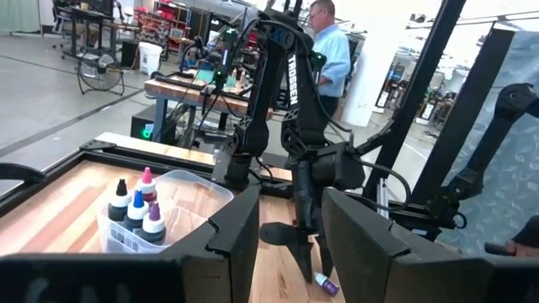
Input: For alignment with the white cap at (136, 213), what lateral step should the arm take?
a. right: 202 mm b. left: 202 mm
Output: b. left: 202 mm
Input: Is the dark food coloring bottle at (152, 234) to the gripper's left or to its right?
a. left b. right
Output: a. left
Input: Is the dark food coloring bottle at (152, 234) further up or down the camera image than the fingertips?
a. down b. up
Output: a. down
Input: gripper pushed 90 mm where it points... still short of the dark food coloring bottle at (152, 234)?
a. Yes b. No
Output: a. Yes
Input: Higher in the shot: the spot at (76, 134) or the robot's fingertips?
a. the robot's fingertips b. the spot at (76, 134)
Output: b. the spot at (76, 134)
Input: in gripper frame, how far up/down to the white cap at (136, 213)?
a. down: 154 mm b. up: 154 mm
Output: a. down: 154 mm
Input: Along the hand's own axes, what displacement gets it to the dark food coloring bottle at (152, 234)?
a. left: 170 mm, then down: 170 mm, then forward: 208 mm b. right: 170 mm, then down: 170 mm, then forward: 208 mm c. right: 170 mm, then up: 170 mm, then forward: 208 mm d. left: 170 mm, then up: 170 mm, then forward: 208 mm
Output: a. left: 170 mm, then down: 170 mm, then forward: 208 mm
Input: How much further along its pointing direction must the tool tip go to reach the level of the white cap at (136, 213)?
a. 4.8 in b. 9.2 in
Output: b. 9.2 in
